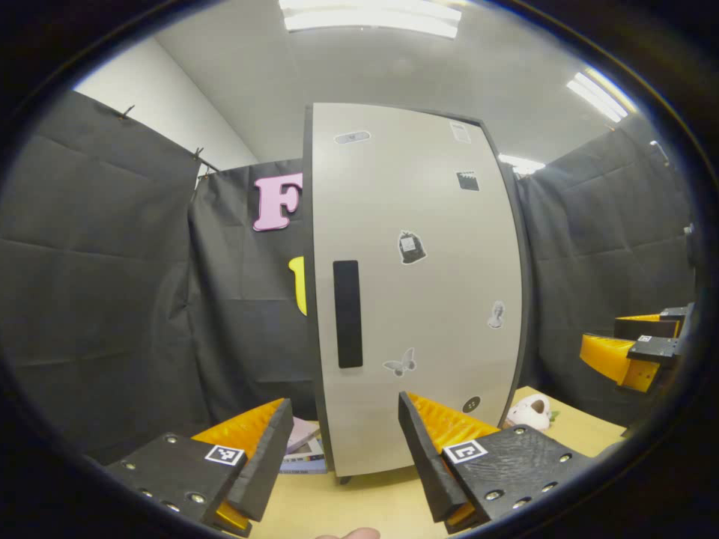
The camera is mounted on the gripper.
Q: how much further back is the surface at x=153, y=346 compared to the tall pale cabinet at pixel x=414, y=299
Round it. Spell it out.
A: twenty-six centimetres
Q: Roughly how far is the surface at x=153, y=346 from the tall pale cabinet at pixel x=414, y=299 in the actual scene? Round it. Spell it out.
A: ninety-six centimetres
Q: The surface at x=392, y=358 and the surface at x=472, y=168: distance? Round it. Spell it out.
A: forty-three centimetres
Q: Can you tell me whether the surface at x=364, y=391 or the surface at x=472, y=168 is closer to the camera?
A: the surface at x=364, y=391
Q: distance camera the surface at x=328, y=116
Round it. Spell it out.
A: thirty-nine centimetres
